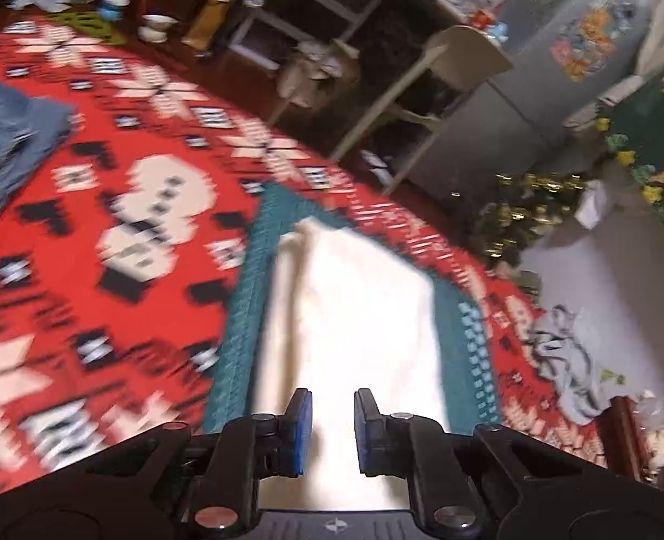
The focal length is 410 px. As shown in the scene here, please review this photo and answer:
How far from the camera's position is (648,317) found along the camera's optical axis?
40.15 inches

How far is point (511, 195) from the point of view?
1.551m

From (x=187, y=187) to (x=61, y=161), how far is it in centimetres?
9.4

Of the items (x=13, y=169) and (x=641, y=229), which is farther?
(x=641, y=229)

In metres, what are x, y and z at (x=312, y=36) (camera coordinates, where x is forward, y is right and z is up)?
(1.619, -0.089, 1.066)

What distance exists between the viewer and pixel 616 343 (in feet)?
3.593

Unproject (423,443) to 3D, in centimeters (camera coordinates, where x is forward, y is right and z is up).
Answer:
(8.3, 2.0, -3.8)

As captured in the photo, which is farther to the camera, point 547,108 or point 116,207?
point 547,108

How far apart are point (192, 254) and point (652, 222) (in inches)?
59.47

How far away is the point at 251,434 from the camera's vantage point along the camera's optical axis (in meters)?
0.088

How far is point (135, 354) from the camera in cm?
18.7

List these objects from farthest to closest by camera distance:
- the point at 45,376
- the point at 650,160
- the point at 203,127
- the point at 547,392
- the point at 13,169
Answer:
the point at 650,160 → the point at 547,392 → the point at 203,127 → the point at 13,169 → the point at 45,376

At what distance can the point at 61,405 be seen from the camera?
14.8cm

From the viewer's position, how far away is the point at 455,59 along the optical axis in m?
1.002

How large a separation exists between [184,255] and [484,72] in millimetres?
1192

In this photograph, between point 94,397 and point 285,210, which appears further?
point 285,210

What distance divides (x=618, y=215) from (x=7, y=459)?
5.558 ft

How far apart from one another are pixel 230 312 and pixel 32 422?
0.134m

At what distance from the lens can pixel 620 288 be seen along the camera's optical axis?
1.155m

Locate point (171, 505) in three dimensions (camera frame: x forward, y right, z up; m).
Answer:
(0.063, -0.031, -0.044)

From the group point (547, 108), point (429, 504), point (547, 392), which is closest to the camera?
point (429, 504)

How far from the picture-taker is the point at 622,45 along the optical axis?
3.866 ft

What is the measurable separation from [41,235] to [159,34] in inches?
57.15
